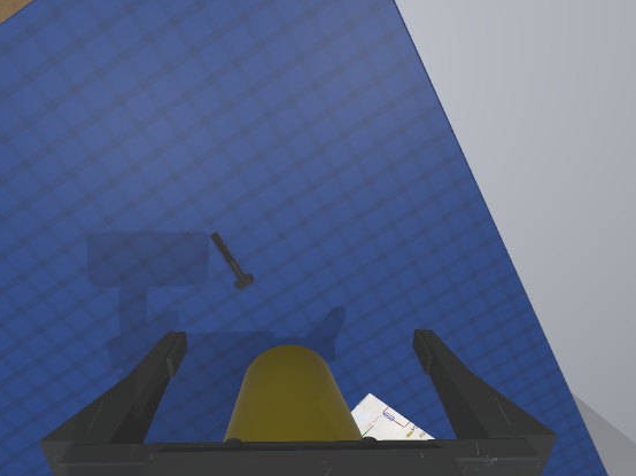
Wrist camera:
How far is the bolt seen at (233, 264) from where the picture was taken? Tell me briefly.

7.4 inches or so.

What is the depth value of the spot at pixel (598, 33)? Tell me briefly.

About 39.0 inches.

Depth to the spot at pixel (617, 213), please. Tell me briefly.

Roughly 45.6 inches from the viewpoint.

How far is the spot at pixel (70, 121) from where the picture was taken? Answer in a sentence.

That's 6.5 inches.

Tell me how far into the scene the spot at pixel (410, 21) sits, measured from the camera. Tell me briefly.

35.7 inches, roughly.

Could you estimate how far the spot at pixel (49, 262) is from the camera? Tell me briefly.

Around 7.1 inches.

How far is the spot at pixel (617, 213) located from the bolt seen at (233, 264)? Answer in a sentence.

I get 57.0 inches.

